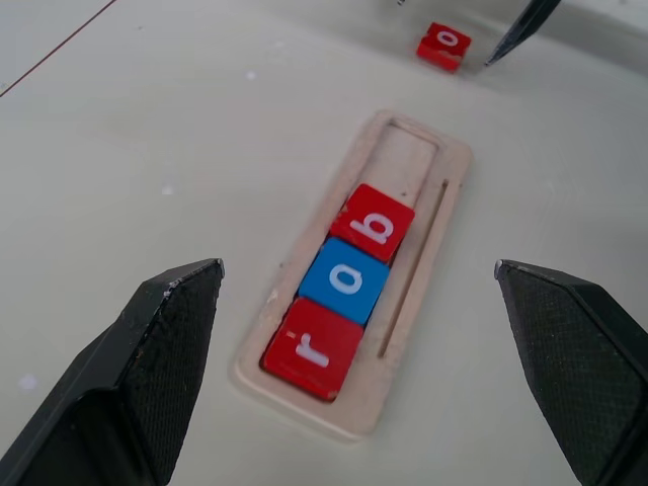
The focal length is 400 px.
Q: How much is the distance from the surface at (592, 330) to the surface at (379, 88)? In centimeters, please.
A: 20.7 cm
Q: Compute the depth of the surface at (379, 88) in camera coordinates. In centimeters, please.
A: 24.2 cm
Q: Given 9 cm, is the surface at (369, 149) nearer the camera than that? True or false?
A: false
